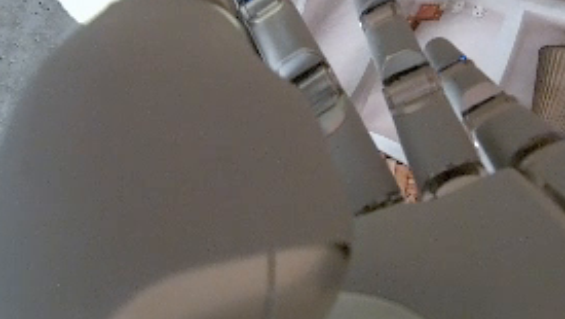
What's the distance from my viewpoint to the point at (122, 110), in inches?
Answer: Around 2.1 inches.
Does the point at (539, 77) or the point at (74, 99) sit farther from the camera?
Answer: The point at (539, 77).
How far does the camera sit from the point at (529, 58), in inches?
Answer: Around 18.2 inches.
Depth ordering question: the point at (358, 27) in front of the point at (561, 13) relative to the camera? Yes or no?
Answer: No.
